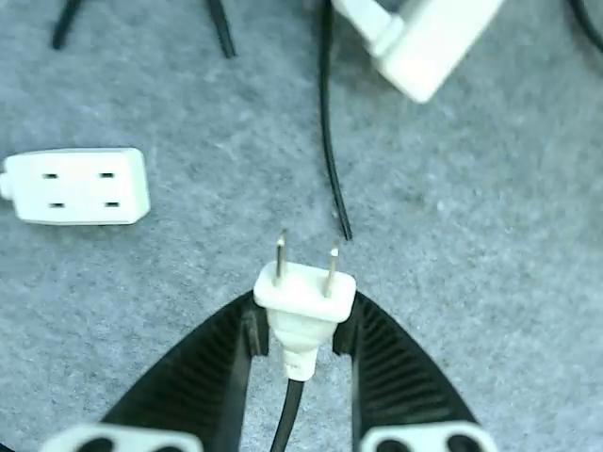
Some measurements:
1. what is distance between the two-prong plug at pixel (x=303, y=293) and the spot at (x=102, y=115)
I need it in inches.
5 inches
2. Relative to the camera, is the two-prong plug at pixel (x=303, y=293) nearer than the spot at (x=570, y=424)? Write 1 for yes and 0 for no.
1
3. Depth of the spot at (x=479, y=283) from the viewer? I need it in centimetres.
20 centimetres
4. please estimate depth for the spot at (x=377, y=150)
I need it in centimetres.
18 centimetres
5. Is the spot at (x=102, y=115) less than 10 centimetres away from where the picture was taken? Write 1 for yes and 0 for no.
0
